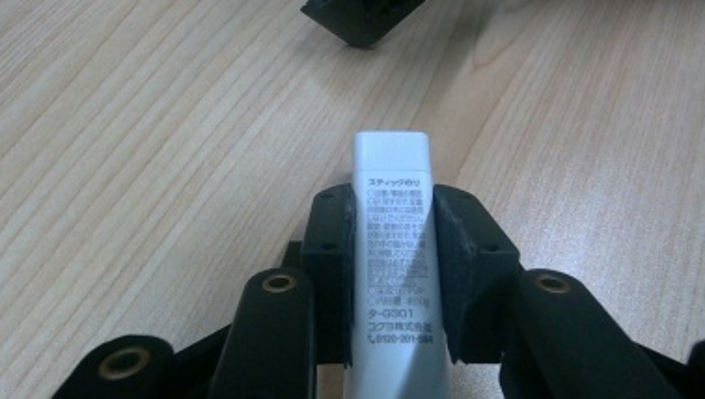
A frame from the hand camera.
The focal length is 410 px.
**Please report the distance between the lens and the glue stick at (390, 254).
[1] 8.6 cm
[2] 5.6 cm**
1

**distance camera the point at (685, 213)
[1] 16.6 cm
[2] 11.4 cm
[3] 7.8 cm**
2

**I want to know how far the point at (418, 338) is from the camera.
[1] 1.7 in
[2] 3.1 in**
2

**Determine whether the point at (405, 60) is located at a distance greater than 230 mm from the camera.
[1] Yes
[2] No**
2

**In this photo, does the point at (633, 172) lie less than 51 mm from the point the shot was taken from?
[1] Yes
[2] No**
2

